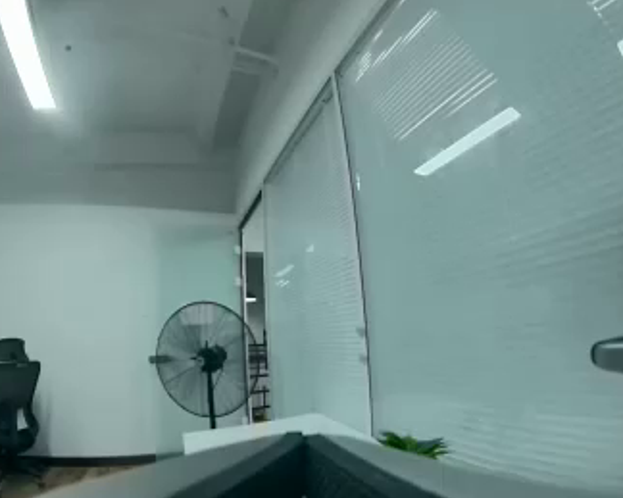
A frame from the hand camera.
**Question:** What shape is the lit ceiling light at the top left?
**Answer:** It is a long, straight strip.

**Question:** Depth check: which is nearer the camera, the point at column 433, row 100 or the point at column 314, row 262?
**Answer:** the point at column 433, row 100

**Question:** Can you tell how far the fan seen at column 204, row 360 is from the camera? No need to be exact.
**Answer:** 170 cm

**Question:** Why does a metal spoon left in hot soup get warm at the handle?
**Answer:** Metal conducts heat well, so heat travels from the soup along the spoon to the handle.

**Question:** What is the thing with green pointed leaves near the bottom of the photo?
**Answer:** It is a plant.

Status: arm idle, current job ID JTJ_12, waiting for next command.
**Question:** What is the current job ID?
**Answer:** The job ID is JTJ_12.

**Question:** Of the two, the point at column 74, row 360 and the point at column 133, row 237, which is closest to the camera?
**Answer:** the point at column 74, row 360

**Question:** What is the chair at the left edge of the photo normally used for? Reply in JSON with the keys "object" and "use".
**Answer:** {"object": "chair", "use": "sitting on"}

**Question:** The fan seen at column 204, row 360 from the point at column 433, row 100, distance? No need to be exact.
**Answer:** 180 cm

